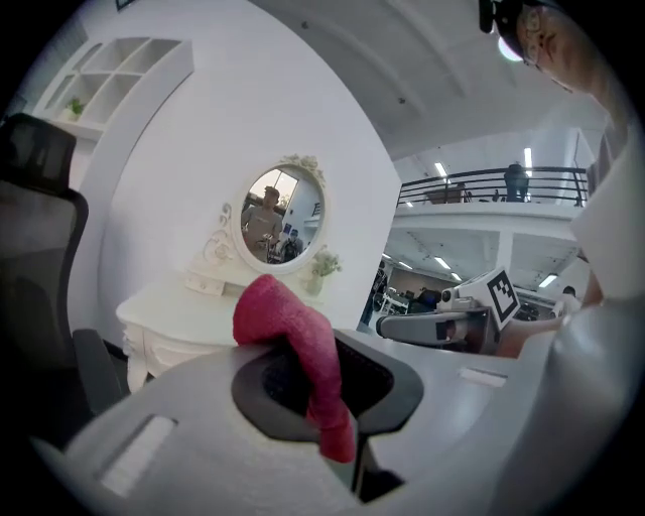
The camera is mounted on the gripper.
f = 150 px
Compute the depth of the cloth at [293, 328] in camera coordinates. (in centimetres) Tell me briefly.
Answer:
The cloth at [293, 328] has a depth from the camera of 7.5 cm.
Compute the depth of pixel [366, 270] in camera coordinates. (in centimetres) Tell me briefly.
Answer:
Pixel [366, 270] has a depth from the camera of 132.1 cm.
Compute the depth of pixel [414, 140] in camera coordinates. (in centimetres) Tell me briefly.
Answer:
Pixel [414, 140] has a depth from the camera of 371.2 cm.
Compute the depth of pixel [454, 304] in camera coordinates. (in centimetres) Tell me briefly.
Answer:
Pixel [454, 304] has a depth from the camera of 16.5 cm.
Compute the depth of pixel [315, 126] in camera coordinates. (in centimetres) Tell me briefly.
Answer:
Pixel [315, 126] has a depth from the camera of 89.4 cm.
